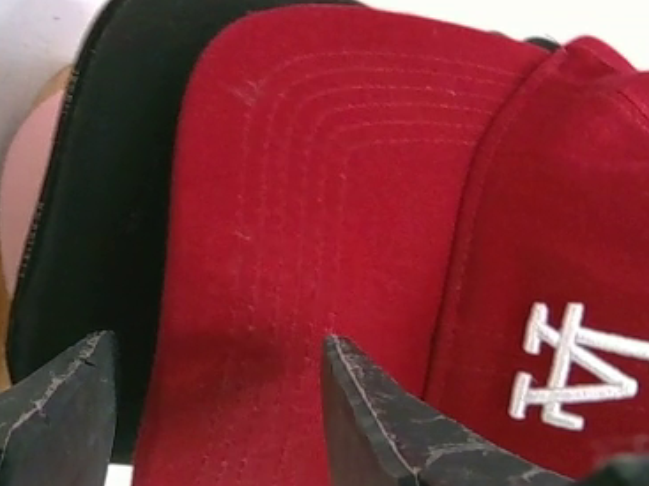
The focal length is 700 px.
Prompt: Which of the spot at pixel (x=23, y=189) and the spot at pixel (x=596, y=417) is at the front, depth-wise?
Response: the spot at pixel (x=596, y=417)

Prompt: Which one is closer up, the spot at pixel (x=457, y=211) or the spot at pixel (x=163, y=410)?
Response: the spot at pixel (x=163, y=410)

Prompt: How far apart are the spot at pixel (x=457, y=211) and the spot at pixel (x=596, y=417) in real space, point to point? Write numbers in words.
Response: six centimetres

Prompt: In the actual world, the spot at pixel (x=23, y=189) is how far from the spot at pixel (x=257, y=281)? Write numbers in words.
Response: nine centimetres

